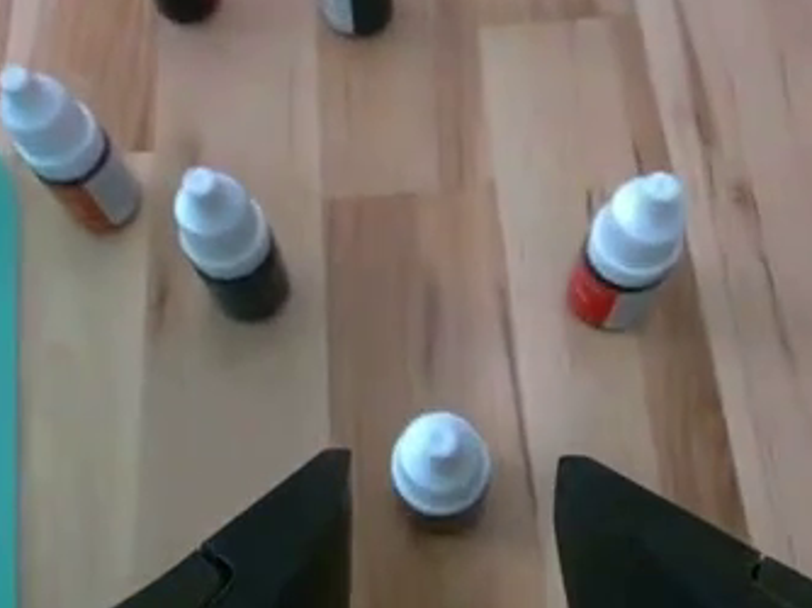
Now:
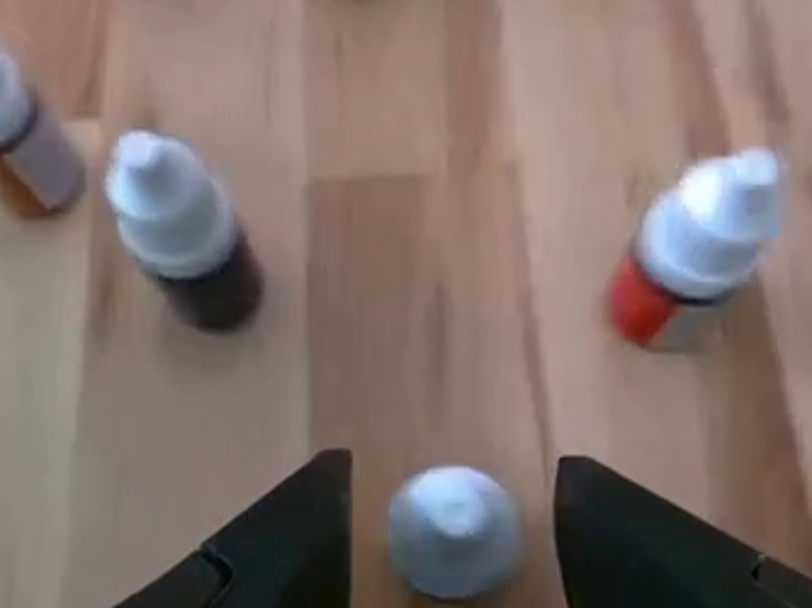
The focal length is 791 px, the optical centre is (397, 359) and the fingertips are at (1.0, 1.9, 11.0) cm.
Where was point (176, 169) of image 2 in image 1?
[227, 195]
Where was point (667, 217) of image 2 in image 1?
[603, 225]
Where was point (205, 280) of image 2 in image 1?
[245, 280]
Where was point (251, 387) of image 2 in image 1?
[282, 367]
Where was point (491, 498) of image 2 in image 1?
[470, 440]
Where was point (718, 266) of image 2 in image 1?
[643, 262]
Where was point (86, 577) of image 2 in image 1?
[151, 535]
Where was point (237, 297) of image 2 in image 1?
[269, 294]
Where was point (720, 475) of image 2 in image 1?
[659, 432]
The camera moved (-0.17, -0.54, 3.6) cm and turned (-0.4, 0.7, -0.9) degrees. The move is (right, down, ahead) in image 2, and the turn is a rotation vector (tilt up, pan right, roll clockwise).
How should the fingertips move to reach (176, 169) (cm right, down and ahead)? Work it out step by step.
In image 1: (227, 195)
Lens distortion: small
With the camera's turn undone = (227, 195) rotated by (0.4, -0.7, 0.9) degrees = (219, 186)
Disparity in x = 219 − 176 = 43 px
Pixels from centre = 219 − 397 = -178 px
Depth = (focal length × move right − pixels from centre × move ahead) / disparity = (791 × (-0.17) − (-178) × 3.6) / 43 = (-134.47 − (-640.8)) / 43 = 506.33 / 43 = 11.8 cm
Right of the camera = (x − centre x) × depth / focal length = (176 − 397) × 11.8 / 791 = -3.3 cm
Down from the camera = (y − centre y) × depth / focal length = (169 − 359) × 11.8 / 791 = -2.8 cm
Offset = (right, down, depth) − fingertips = (-3.3, -2.8, 11.8) − (1.0, 1.9, 11.0) = (-4.3, -4.7, 0.8) cm
Is that point where the fingertips would close? no
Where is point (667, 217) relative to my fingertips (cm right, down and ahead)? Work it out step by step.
In image 1: (603, 225)
Lens distortion: small
With the camera's turn undone = (603, 225) rotated by (0.4, -0.7, 0.9) degrees = (595, 223)
Disparity in x = 595 − 667 = -72 px
Pixels from centre = 595 − 397 = 198 px
Depth = (focal length × move right − pixels from centre × move ahead) / disparity = (791 × (-0.17) − 198 × 3.6) / (-72) = (-134.47 − 712.8) / (-72) = -847.27 / (-72) = 11.8 cm
Right of the camera = (x − centre x) × depth / focal length = (667 − 397) × 11.8 / 791 = 4.0 cm
Down from the camera = (y − centre y) × depth / focal length = (217 − 359) × 11.8 / 791 = -2.1 cm
Offset = (right, down, depth) − fingertips = (4.0, -2.1, 11.8) − (1.0, 1.9, 11.0) = (3.0, -4.0, 0.8) cm
Is that point where the fingertips would close? no
